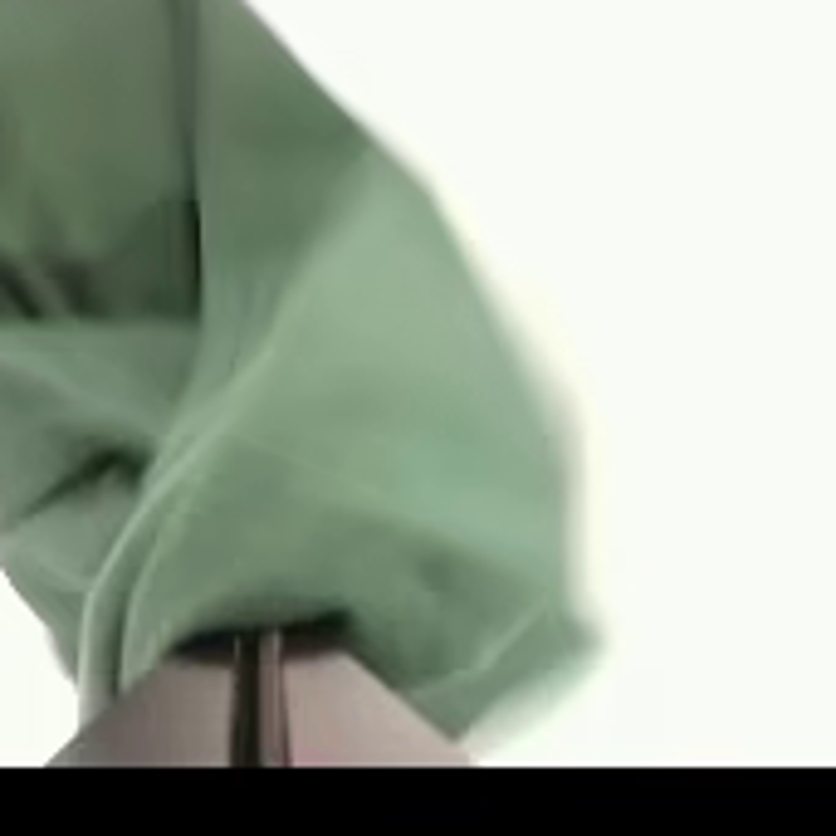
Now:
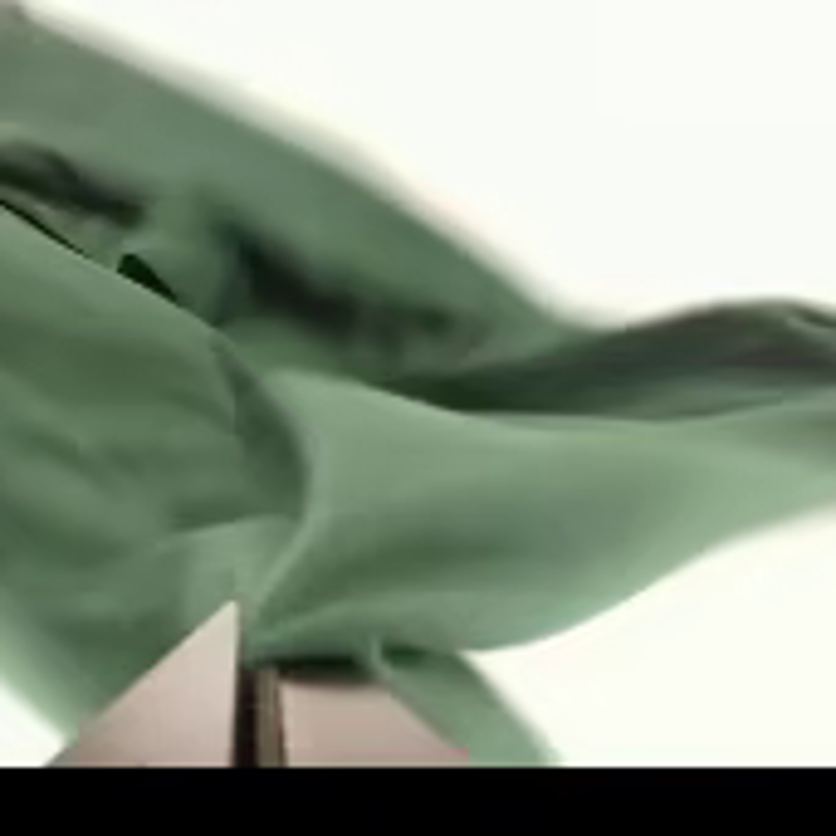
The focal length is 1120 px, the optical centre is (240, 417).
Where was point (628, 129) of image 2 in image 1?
out of view
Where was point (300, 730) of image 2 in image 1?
moved
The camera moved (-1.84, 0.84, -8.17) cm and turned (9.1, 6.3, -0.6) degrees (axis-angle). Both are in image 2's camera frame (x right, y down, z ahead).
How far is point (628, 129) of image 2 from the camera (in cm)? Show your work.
In image 1: out of view, so can't triangulate
Depth ≈ 45.7 cm
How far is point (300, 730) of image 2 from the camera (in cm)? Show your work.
In image 1: it moved, so can't triangulate
Depth ≈ 14.7 cm
